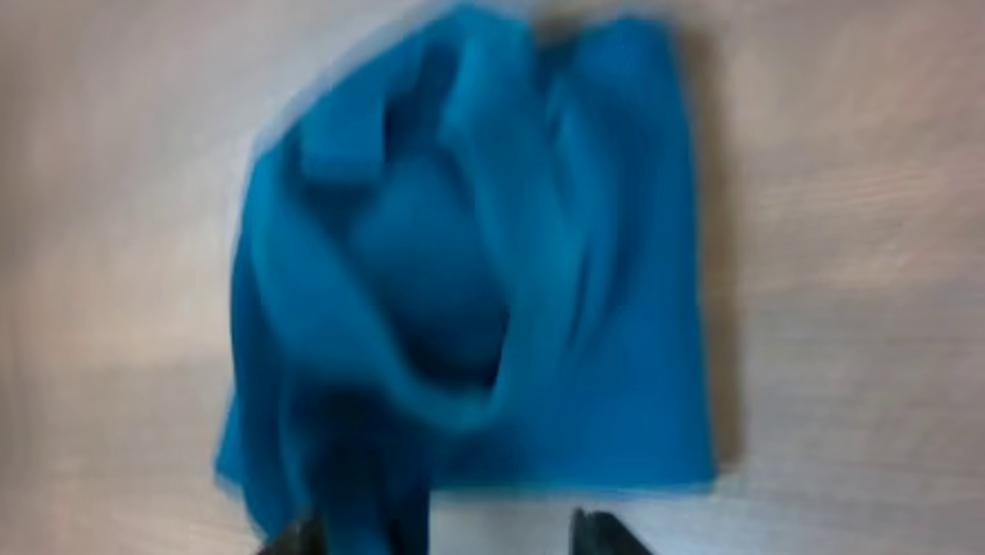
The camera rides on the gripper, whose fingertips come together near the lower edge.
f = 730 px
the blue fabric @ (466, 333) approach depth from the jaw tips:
8.4 inches
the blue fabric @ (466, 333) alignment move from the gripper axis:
left: 0.1 inches, then down: 3.4 inches
